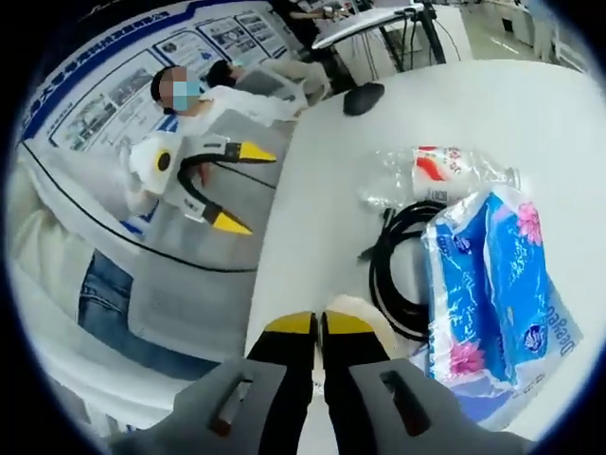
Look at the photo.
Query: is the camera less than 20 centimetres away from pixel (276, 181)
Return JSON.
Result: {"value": false}
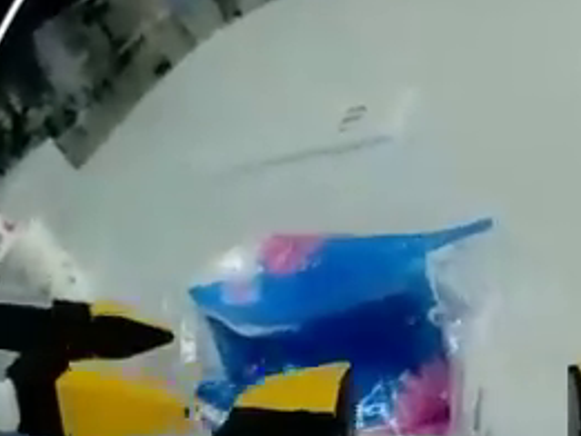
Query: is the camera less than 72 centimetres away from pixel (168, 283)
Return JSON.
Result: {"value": true}
